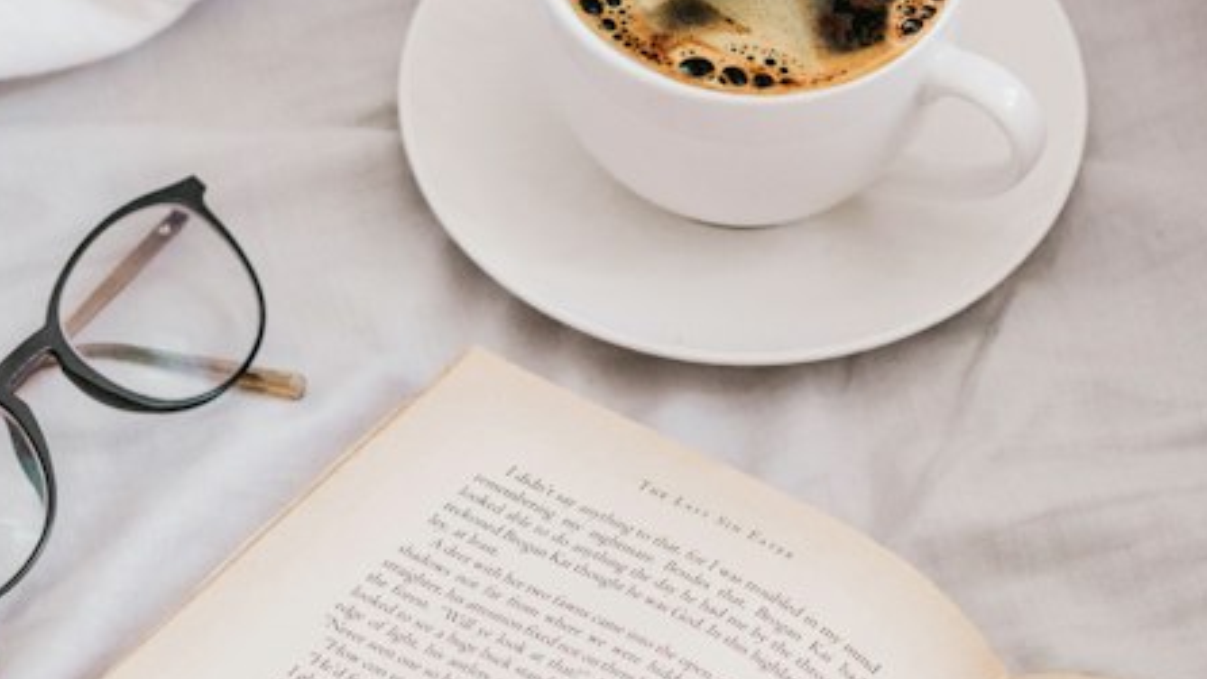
Query: Estimate, in the real 3D scene, the distance from the white saucer at (718, 269) to the white coffee cup at (759, 120). (in cm)
Result: 4.2
Query: Report the depth value at the white saucer. (in cm)
Result: 90.3
Query: Depth estimate for the white coffee cup, please. (in cm)
Result: 87.1
